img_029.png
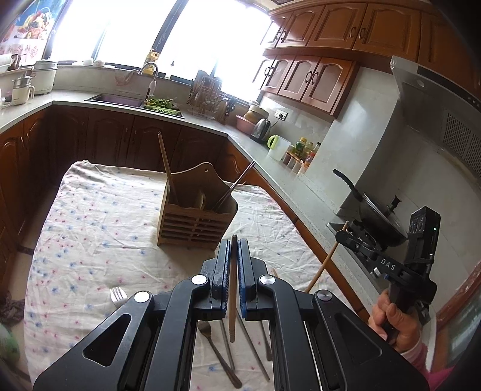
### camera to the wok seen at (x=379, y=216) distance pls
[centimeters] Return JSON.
{"result_cm": 56.2}

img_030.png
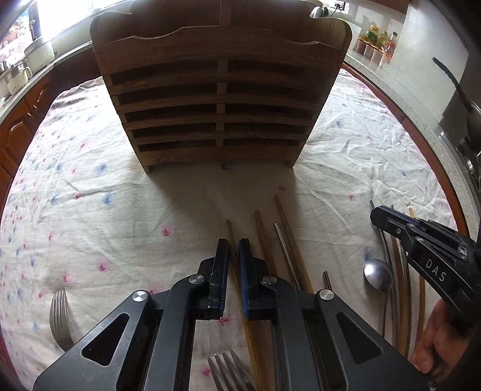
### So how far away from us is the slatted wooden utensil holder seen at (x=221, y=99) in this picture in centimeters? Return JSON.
{"result_cm": 10.4}

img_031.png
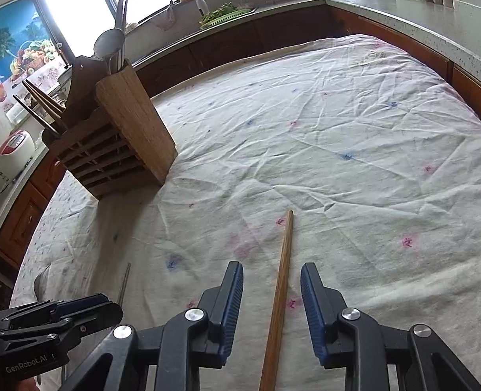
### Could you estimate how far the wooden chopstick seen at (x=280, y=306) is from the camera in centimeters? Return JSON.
{"result_cm": 13.5}

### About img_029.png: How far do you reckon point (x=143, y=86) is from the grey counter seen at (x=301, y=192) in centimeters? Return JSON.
{"result_cm": 158.6}

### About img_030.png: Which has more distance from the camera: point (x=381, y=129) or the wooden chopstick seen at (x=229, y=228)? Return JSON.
{"result": "point (x=381, y=129)"}

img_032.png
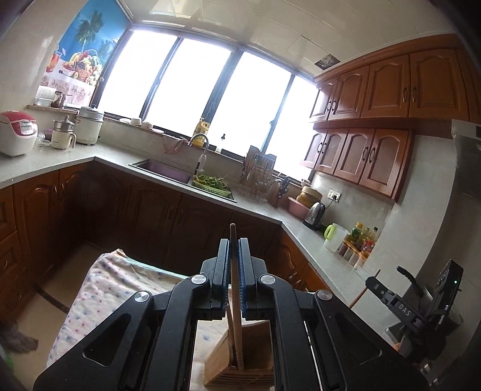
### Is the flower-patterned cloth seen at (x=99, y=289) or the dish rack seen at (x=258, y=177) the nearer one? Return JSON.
{"result": "flower-patterned cloth"}

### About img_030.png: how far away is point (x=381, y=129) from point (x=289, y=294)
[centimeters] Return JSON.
{"result_cm": 34.2}

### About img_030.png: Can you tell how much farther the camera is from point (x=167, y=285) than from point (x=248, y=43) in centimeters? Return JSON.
{"result_cm": 3.9}

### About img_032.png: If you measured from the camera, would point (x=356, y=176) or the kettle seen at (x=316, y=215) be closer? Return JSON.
{"result": "point (x=356, y=176)"}

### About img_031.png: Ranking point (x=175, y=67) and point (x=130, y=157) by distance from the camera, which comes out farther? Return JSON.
{"result": "point (x=175, y=67)"}

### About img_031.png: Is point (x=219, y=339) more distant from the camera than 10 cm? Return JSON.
{"result": false}

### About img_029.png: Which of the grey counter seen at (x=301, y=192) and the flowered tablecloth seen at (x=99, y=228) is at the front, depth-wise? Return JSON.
{"result": "flowered tablecloth"}

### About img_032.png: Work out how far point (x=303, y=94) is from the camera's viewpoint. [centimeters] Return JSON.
{"result_cm": 177.3}

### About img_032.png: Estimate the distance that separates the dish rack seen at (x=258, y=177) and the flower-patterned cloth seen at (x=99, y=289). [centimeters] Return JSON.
{"result_cm": 142.9}

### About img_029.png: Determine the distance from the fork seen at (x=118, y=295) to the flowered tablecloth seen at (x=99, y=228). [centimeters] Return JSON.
{"result_cm": 16.9}

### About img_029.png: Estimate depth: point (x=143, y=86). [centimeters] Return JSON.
{"result_cm": 133.7}

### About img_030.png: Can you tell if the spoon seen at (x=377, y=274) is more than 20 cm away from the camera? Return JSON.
{"result": false}

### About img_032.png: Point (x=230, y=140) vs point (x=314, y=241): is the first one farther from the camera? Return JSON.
{"result": true}

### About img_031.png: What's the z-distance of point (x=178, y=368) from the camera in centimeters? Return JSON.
{"result_cm": 5.4}

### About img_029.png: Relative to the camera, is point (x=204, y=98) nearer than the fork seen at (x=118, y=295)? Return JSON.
{"result": false}

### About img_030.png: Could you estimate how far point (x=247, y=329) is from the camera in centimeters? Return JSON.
{"result_cm": 9.9}

